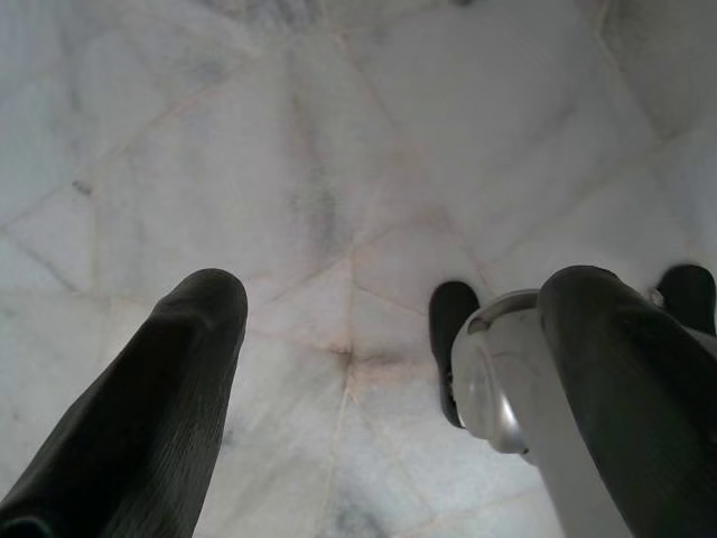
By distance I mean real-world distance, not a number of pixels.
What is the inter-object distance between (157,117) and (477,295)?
0.504m

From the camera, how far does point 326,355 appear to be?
0.618 meters

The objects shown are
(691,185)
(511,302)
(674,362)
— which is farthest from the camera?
(691,185)

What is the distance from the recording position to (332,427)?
61.9cm

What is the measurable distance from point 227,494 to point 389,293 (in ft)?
1.195

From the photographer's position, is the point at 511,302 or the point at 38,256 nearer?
the point at 511,302

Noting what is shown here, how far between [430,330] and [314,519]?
12.16 inches

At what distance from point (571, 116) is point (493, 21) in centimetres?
16.1

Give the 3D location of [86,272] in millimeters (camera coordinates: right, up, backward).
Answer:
(-398, -10, -650)

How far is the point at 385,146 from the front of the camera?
606 mm

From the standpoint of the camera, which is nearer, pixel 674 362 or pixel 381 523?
pixel 674 362

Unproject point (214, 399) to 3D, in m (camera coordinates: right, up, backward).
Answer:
(-0.025, -0.023, -0.077)

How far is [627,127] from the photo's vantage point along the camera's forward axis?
0.584 meters

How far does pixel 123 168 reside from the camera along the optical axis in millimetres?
640

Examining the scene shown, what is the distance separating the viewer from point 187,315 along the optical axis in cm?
7.8

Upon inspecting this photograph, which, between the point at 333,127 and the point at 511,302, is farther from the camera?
the point at 333,127

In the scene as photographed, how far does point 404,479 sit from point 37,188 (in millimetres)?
663

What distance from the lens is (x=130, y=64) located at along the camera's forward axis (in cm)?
63.3

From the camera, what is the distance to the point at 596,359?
0.079 m

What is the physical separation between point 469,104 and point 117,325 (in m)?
0.578

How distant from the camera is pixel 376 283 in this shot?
61.1 centimetres

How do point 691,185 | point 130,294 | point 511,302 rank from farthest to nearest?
1. point 130,294
2. point 691,185
3. point 511,302

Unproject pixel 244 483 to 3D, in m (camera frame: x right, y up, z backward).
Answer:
(-0.166, -0.305, -0.631)
